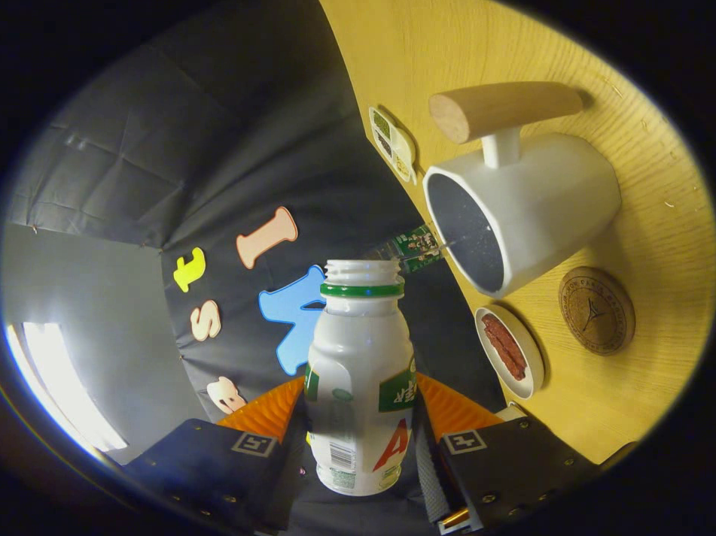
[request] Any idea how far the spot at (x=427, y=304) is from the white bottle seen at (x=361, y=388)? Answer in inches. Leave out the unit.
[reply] 25.8
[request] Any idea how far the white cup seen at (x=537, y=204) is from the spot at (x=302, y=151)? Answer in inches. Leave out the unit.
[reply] 39.1
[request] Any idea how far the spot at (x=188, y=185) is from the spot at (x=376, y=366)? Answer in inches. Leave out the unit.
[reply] 49.8
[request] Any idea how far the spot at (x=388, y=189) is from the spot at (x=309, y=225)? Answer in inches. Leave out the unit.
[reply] 12.4
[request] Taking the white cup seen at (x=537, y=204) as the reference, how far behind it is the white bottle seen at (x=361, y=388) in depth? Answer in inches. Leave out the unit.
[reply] 0.9
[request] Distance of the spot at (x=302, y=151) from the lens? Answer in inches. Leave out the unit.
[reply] 34.2
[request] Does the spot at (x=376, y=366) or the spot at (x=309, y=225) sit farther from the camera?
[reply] spot at (x=309, y=225)
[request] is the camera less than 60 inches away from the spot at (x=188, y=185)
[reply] Yep.
